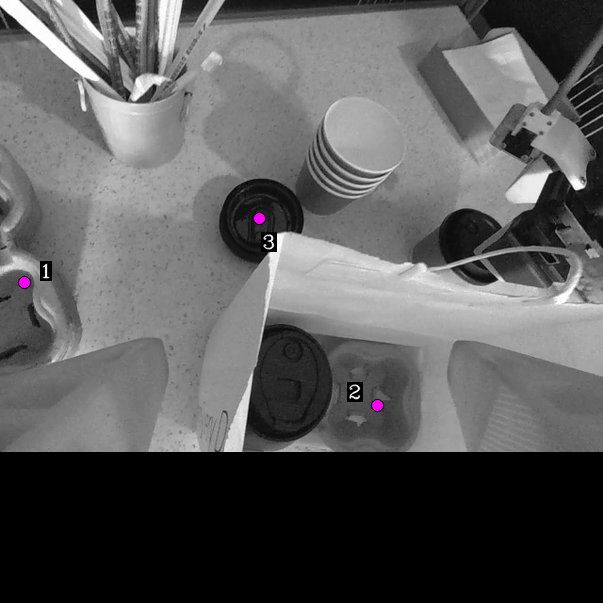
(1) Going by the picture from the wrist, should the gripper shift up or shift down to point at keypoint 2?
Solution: down
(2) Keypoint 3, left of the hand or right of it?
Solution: left
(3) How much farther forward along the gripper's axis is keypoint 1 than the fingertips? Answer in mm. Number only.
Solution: 180
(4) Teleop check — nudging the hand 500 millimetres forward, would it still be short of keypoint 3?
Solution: No
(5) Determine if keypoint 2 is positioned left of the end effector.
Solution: No
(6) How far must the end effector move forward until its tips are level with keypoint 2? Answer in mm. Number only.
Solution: 194
